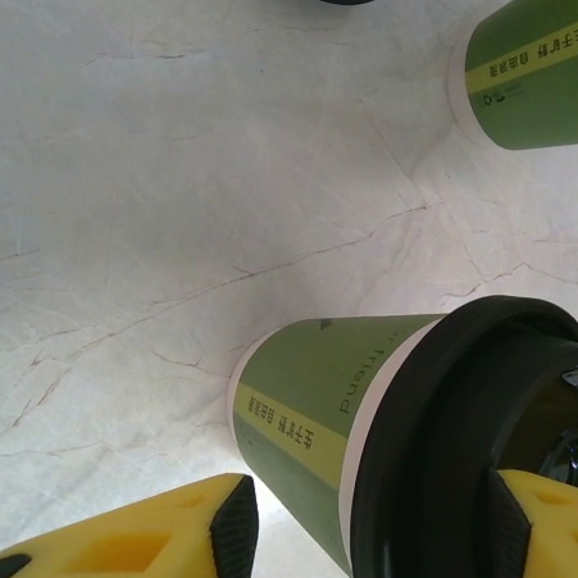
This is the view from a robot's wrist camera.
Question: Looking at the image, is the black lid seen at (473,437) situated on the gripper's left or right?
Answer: right

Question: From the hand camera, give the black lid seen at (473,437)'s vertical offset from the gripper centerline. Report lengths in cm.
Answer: up 1.1 centimeters

